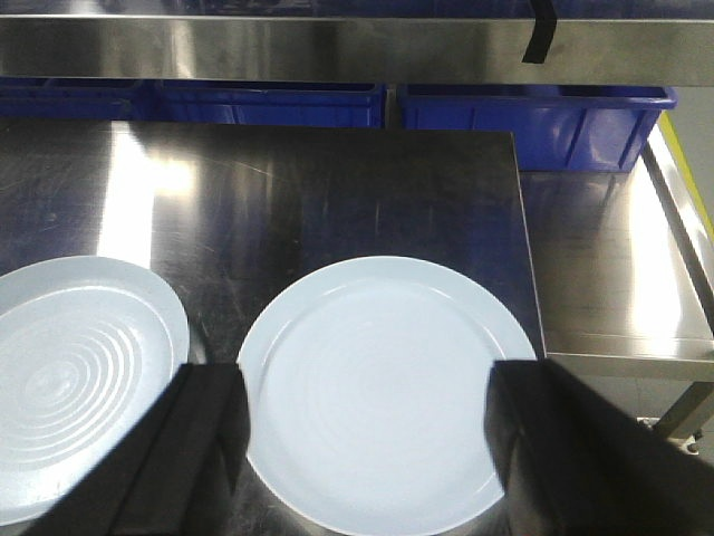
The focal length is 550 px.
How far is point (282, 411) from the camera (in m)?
0.333
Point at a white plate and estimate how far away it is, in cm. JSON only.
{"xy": [365, 362], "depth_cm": 35.5}
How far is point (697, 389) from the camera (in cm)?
89.5
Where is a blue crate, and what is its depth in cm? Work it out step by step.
Position in the image: (566, 127)
Opposite edges: (403, 125), (650, 129)
Span in the image = √((650 - 403)² + (129 - 125)²) = 247 px
True span ≈ 45.3 cm
Distance from the camera = focal length × true span / span in the image = 550 × 45.3 / 247 = 100.9 cm
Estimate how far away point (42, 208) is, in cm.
46.3
